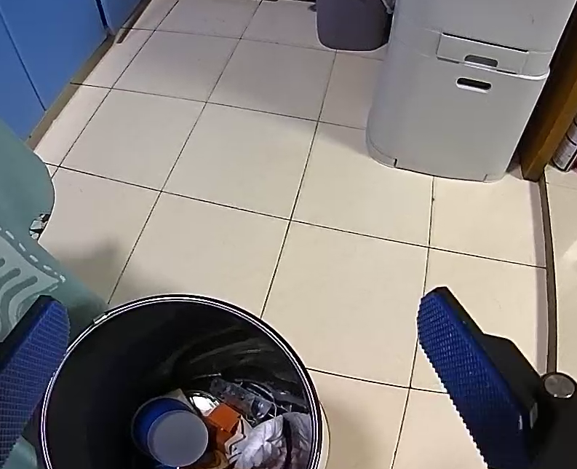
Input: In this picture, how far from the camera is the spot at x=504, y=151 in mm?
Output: 903 mm
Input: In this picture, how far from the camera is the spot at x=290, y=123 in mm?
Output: 1079 mm
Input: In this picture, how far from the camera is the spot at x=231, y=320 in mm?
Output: 367 mm
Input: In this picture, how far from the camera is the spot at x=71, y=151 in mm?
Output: 1028 mm
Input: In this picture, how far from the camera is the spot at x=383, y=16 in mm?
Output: 1142 mm
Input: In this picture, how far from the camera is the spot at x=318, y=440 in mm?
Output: 308 mm
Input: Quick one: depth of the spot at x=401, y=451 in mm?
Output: 701 mm
